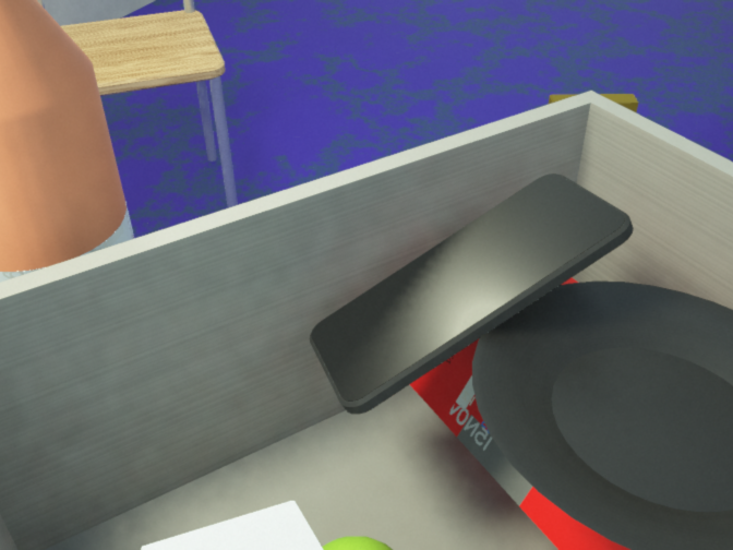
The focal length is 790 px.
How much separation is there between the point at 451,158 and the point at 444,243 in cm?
5.4

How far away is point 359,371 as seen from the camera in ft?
1.19

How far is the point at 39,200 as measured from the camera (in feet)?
1.16

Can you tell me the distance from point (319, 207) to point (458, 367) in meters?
0.12

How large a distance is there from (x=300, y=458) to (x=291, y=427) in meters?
0.02

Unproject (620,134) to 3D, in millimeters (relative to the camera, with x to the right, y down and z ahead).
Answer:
(147, -81, 458)

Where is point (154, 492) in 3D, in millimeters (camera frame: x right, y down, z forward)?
(-122, 125, 448)

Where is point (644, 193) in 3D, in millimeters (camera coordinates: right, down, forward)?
(161, -47, 457)

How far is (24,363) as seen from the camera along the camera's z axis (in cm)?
35.6

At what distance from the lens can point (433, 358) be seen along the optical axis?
34.7cm

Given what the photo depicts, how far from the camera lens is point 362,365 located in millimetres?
364

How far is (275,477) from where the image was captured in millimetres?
462

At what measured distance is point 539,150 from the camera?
46.7cm

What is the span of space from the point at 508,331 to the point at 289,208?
123mm

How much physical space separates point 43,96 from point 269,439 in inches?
9.48

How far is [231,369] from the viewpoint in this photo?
1.406 feet

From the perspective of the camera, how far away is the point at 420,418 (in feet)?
1.63
